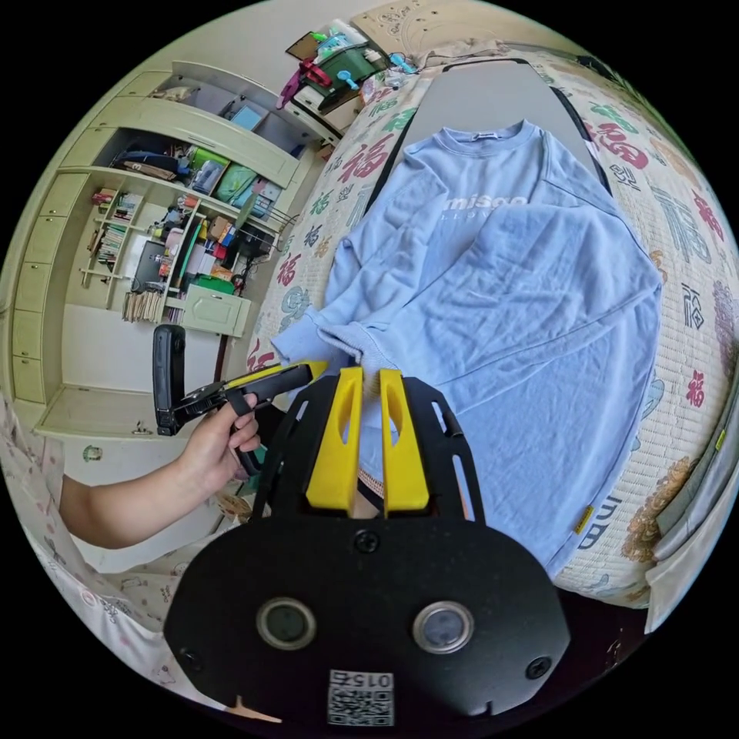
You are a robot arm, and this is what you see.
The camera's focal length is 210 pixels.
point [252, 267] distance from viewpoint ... 269 centimetres
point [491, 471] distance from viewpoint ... 30 centimetres
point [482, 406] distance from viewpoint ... 32 centimetres
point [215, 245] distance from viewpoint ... 211 centimetres
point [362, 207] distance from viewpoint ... 54 centimetres
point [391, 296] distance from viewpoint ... 42 centimetres
